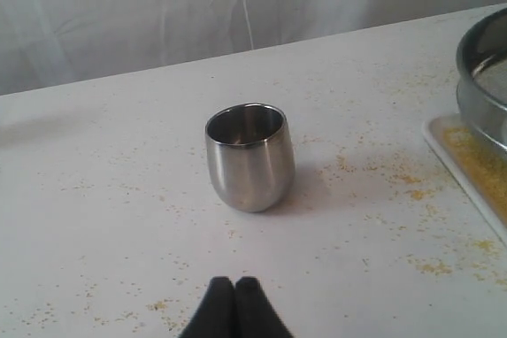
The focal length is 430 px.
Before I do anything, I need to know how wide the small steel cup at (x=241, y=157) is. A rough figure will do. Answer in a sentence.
The small steel cup at (x=241, y=157) is approximately 7 centimetres in width.
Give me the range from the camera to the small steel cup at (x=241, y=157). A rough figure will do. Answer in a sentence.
Relative to the camera, the small steel cup at (x=241, y=157) sits at a depth of 33 centimetres.
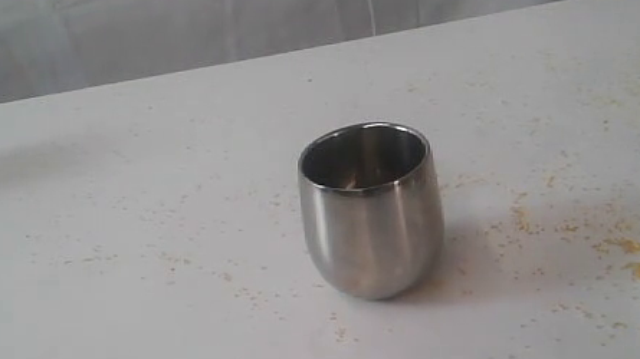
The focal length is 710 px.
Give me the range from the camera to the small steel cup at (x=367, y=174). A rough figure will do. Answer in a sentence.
Relative to the camera, the small steel cup at (x=367, y=174) sits at a depth of 39 centimetres.
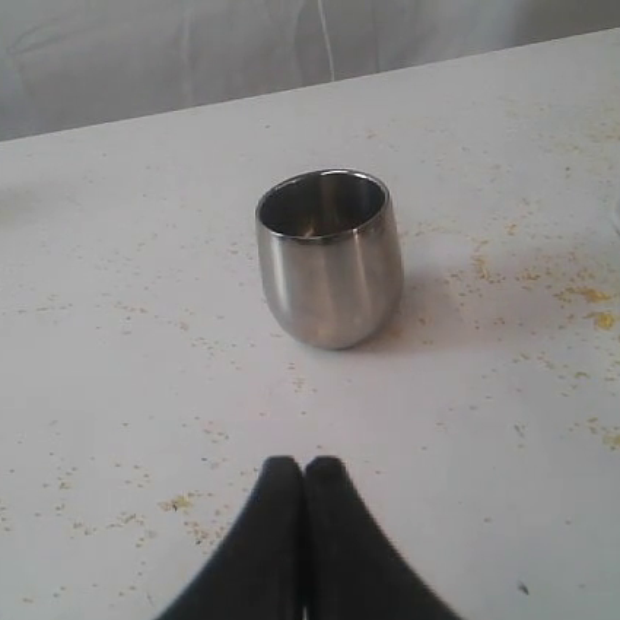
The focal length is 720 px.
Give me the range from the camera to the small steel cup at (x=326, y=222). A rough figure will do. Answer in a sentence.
Relative to the camera, the small steel cup at (x=326, y=222) sits at a depth of 39 centimetres.
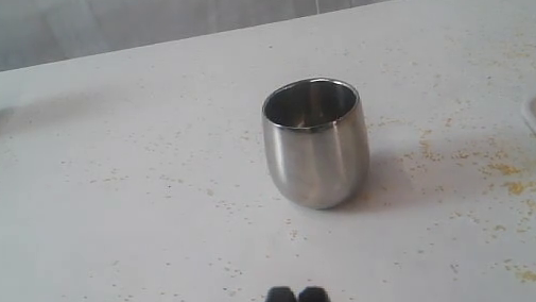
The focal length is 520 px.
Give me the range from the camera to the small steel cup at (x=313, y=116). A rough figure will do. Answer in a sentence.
Relative to the camera, the small steel cup at (x=313, y=116) sits at a depth of 39 centimetres.
